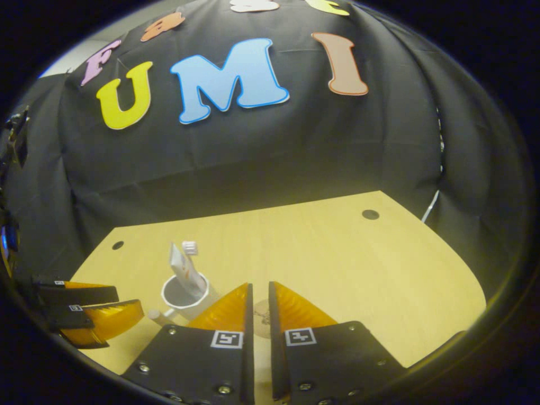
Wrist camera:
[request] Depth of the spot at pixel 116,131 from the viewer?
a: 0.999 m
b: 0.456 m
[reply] b
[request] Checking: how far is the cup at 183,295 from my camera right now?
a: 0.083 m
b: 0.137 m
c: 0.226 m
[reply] c
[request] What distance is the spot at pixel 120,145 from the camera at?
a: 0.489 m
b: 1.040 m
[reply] a
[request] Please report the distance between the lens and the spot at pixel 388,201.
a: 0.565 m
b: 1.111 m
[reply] a
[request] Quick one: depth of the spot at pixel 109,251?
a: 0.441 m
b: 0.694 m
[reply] a
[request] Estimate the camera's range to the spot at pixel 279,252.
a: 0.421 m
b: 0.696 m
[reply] a
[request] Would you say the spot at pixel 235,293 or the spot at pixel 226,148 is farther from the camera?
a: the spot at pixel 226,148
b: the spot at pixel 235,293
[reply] a
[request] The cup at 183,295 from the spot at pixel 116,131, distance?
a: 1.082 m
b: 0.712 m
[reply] b
